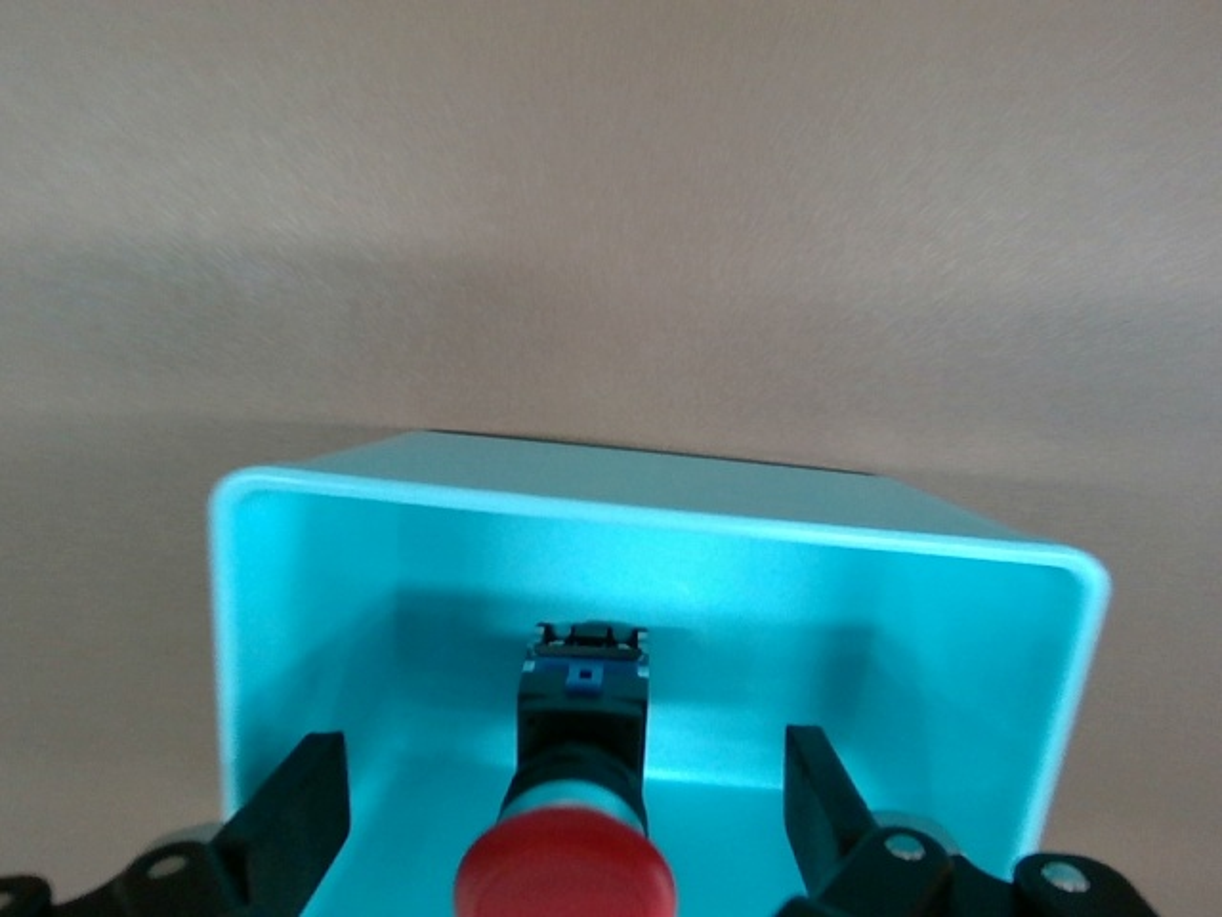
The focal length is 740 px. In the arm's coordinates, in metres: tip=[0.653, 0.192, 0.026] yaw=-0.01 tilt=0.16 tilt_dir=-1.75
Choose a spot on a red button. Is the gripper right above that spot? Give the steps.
Red button: pixel (568, 870)
Where the gripper would land: (581, 667)
Error right in the image ~ 0.003 m
Error up in the image ~ 0.008 m, after correcting for the viewing angle (in raw pixels, the point is below the landing spot)
Image right, in the arm's axes = (cos(yaw), sin(yaw)) = (cos(-0.01), sin(-0.01)) = (1.000, -0.010)
Image up, in the arm's axes = (-sin(yaw), cos(yaw)) = (0.010, 1.000)
Move = error right * image right + error up * image up = 0.003 * (1.000, -0.010) + 0.008 * (0.010, 1.000) = (0.003, 0.008) m
New position = tip + move = (0.653, 0.192) + (0.003, 0.008) = (0.656, 0.200) m
Length of the move = sqrt(0.003**2 + 0.008**2) = 0.009 m
Lined up (within 0.02 m)? 0.009 < 0.02, so yes
